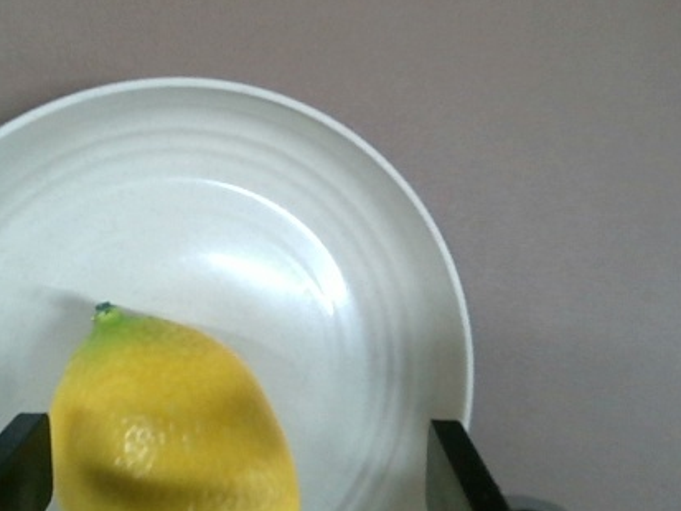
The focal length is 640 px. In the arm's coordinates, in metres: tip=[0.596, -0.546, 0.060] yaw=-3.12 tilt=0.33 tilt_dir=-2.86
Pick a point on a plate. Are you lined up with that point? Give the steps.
Plate: at (292, 201)
Going straight down, the gripper lands at: (240, 449)
Offset right in the picture ≈ 0.033 m
Offset up in the picture ≈ 0.063 m
Picture right, in the arm's axes = (cos(yaw), sin(yaw)) = (cos(-3.12), sin(-3.12)) = (-1.000, -0.022)
Picture up, in the arm's axes = (-sin(yaw), cos(yaw)) = (0.022, -1.000)
Move = offset right × picture right + offset up × picture up = 0.033 × (-1.000, -0.022) + 0.063 × (0.022, -1.000) = (-0.032, -0.064) m
Target = tip + move = (0.596, -0.546) + (-0.032, -0.064) = (0.564, -0.610) m
Distance to move = √((-0.032)² + (-0.064)²) = 0.072 m
Lined up (within 0.02 m)? 0.072 ≥ 0.02, so no
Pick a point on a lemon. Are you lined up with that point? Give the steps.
Lemon: at (180, 455)
Going straight down, the gripper lands at: (240, 449)
Offset right in the picture ≈ -0.016 m
Offset up in the picture ≈ 0.002 m
Picture right, in the arm's axes = (cos(yaw), sin(yaw)) = (cos(-3.12), sin(-3.12)) = (-1.000, -0.022)
Picture up, in the arm's axes = (-sin(yaw), cos(yaw)) = (0.022, -1.000)
Move = offset right × picture right + offset up × picture up = -0.016 × (-1.000, -0.022) + 0.002 × (0.022, -1.000) = (0.016, -0.002) m
Target = tip + move = (0.596, -0.546) + (0.016, -0.002) = (0.612, -0.548) m
Distance to move = √(0.016² + (-0.002)²) = 0.016 m
Lined up (within 0.02 m)? 0.016 < 0.02, so yes
